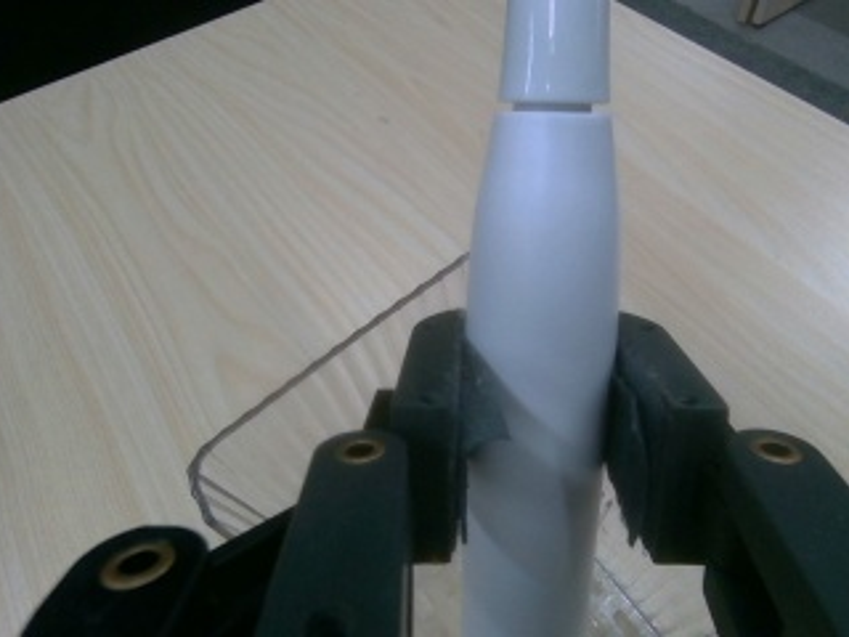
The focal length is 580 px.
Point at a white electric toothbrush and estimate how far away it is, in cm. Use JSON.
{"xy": [539, 325], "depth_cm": 8.5}
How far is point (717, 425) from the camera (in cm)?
7.3
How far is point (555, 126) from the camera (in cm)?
8.2
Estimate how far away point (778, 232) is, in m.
0.291
